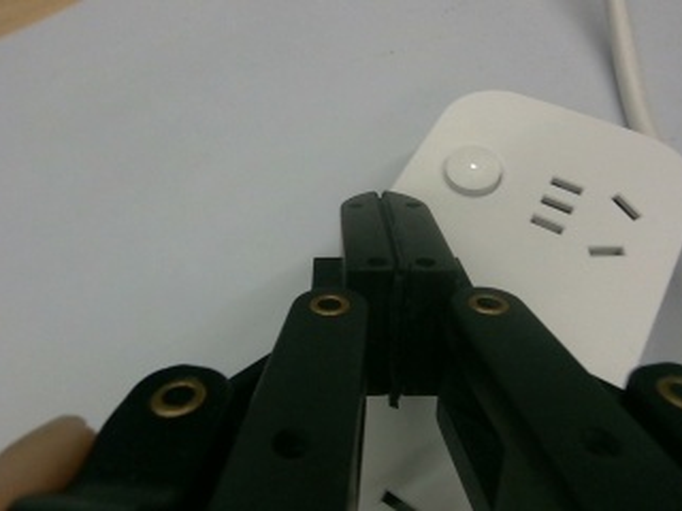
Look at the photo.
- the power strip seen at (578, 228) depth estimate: 4 in
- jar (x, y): not in view
